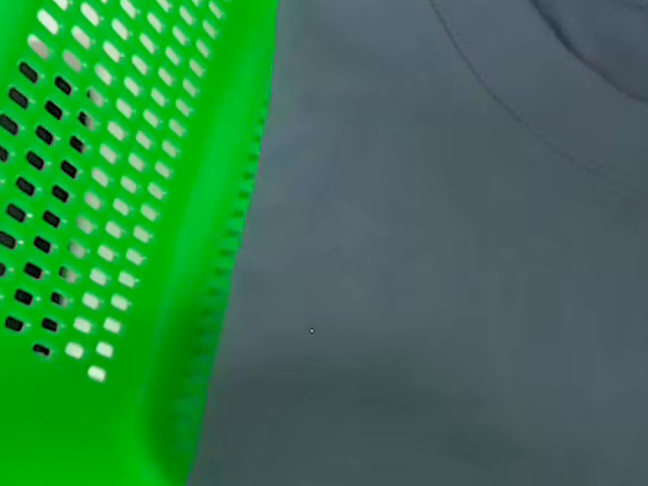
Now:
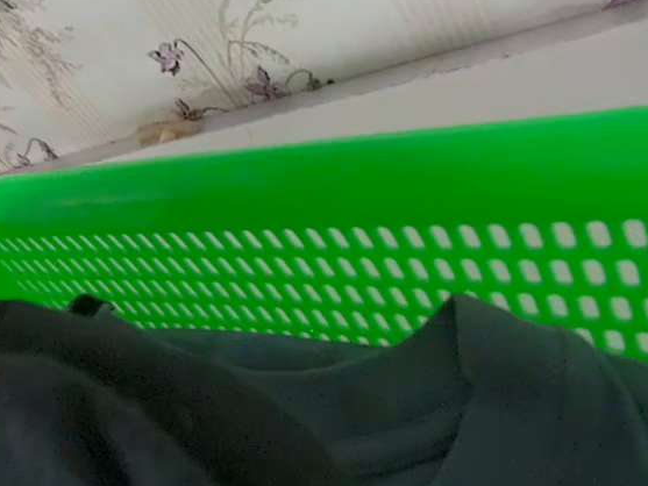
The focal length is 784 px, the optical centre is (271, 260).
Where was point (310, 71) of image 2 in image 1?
out of view
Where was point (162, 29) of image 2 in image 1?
out of view
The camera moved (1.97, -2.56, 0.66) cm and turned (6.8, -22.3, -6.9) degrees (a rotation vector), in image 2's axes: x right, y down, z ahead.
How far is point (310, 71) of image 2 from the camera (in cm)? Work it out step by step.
In image 1: out of view, so can't triangulate
Depth ≈ 39.7 cm
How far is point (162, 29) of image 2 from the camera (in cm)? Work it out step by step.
In image 1: out of view, so can't triangulate
Depth ≈ 39.9 cm
